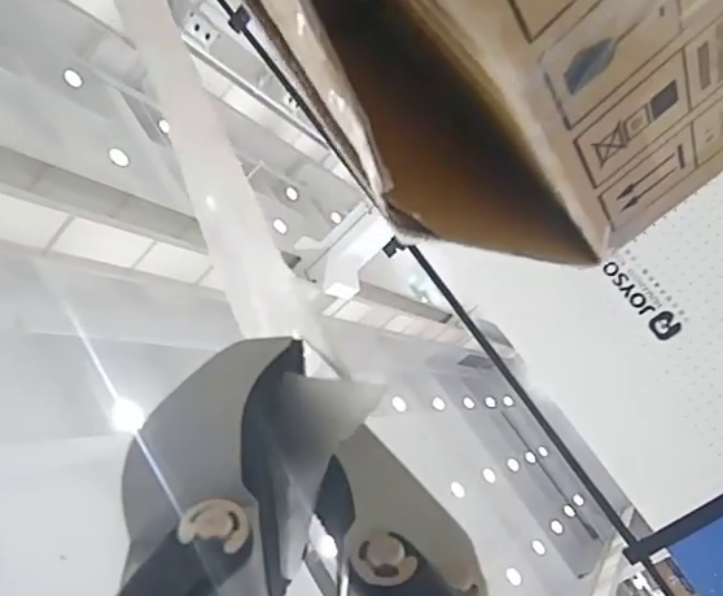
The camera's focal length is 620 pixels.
### I'd like the distance from the camera to pixel (699,522). I need it in feet.
6.8 feet.

### Under 3 feet from the camera, pixel (651,542)?
No.

### I'm trying to figure out if pixel (675,101) or pixel (695,323) is closer to the camera. Which?
Pixel (675,101).

